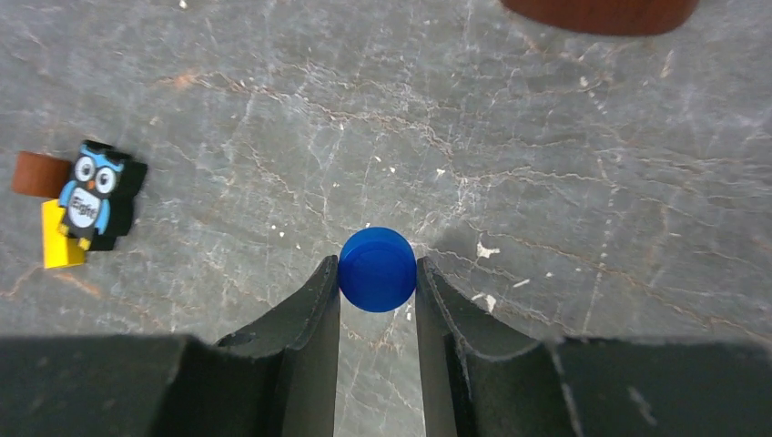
1. After the wrist spins the camera half a turn around its viewing axis, where would the yellow block @ (63, 254) be relative to the smooth round blue cap @ (376, 266): right or left?
(A) right (B) left
A
2. Flicking between left and right images of a stereo camera here, which would appear to jump more: the yellow block @ (63, 254) or the smooth round blue cap @ (376, 266)?
(A) the yellow block (B) the smooth round blue cap
B
3. If you faced the camera, which of your ears, left or right, would be nearer to the yellow block @ (63, 254)?
(A) left (B) right
B
4. If a robot cleared objects in order of distance from the camera, farthest first, would the smooth round blue cap @ (376, 266) be cleared before the yellow block @ (63, 254)?
(A) yes (B) no
B
